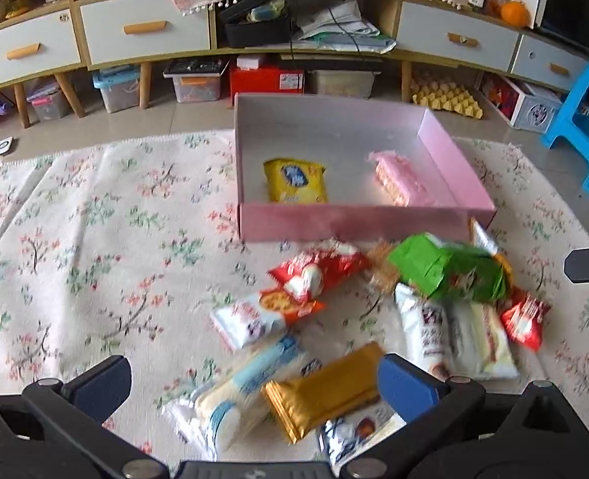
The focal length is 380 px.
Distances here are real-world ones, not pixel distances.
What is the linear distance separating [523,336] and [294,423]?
0.682ft

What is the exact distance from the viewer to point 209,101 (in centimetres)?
113.1

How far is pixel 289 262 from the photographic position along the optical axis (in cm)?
29.5

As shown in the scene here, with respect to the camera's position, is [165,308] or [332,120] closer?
[165,308]

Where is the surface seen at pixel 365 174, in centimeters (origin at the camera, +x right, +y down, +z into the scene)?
(7.9, -7.1, 41.3)

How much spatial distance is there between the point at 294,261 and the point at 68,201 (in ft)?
0.818

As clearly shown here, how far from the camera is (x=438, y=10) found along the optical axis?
94.2 centimetres

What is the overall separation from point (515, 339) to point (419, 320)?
0.104 meters

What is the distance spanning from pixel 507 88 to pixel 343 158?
1.231 m

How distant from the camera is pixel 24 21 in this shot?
2.459 ft

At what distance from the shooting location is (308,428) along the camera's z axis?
0.210 m

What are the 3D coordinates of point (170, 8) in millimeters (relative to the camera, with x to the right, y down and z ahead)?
(-313, -632, 855)

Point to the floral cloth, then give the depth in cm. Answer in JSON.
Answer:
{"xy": [51, 253], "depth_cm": 30.2}

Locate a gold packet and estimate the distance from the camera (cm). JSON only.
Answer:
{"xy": [321, 394], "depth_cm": 22.4}

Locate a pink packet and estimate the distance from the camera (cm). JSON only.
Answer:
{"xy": [402, 180], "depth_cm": 36.9}

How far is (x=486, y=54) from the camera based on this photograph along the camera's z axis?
1.061 m

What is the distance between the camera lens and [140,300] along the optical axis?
0.922 ft

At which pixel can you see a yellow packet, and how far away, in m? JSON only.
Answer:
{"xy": [295, 180], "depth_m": 0.353}

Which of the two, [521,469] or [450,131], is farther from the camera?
[450,131]

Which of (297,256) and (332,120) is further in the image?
(332,120)

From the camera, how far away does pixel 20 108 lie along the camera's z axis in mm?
973
